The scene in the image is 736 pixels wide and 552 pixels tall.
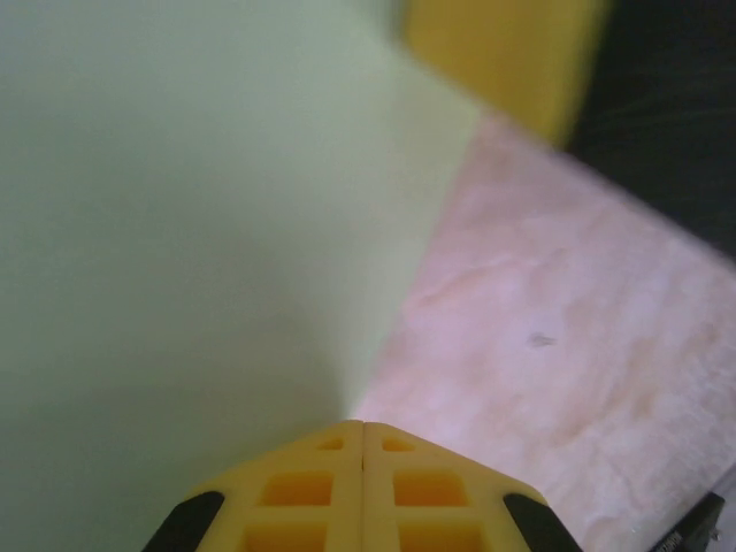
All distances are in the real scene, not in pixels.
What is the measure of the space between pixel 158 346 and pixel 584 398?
0.17m

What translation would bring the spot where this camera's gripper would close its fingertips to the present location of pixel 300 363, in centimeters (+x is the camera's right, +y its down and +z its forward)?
(-1.3, -1.7, 0.0)

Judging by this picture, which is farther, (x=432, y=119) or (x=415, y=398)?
(x=415, y=398)

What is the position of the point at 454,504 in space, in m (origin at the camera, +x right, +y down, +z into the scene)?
(0.015, 0.035, 0.071)

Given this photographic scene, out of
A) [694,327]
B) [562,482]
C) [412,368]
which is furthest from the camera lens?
[694,327]

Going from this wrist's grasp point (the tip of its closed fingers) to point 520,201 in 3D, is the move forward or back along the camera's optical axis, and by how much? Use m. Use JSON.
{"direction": "forward", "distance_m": 0.024}

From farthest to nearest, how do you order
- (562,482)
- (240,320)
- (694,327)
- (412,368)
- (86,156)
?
1. (694,327)
2. (562,482)
3. (412,368)
4. (240,320)
5. (86,156)

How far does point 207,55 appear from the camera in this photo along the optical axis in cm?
6.6

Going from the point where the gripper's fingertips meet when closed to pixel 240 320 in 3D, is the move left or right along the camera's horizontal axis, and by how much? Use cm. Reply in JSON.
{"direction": "left", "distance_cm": 2.3}

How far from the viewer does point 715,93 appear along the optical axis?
0.04m

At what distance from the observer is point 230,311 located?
0.268 feet

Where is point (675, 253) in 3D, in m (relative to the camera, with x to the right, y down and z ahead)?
(0.130, -0.011, 0.185)

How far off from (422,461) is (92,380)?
0.179ft

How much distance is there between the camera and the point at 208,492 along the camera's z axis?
0.06 meters

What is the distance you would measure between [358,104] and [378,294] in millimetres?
40

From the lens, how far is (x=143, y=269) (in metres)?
0.07

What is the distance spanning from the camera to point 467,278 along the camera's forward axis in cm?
11.6

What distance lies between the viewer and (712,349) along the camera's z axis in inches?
10.14

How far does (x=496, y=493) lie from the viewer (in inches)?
2.51

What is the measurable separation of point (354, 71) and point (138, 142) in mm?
39

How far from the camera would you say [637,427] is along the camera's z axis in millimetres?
226

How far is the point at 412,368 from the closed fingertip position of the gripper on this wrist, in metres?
0.03

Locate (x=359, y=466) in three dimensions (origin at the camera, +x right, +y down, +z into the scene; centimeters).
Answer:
(0.0, 3.0, 7.2)

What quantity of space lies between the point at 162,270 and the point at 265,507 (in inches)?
1.55

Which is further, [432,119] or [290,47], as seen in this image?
[432,119]

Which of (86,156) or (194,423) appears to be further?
(194,423)

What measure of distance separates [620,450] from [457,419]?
0.463 ft
